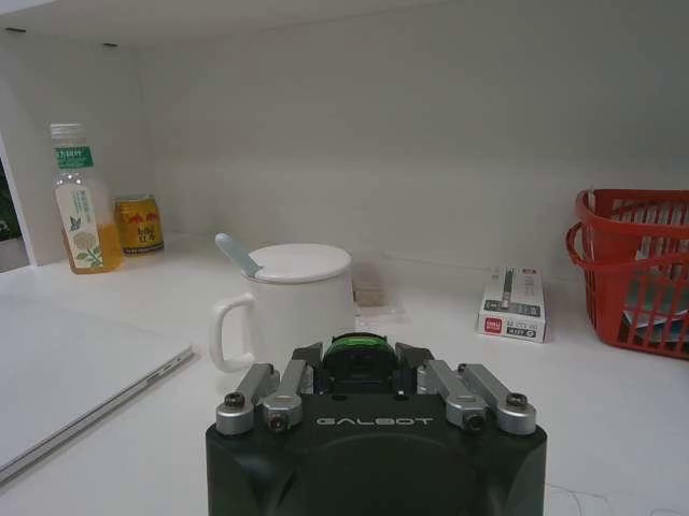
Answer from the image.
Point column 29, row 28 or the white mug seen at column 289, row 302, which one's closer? white mug seen at column 289, row 302
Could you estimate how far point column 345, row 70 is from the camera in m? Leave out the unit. 0.574
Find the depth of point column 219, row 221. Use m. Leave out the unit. 0.763
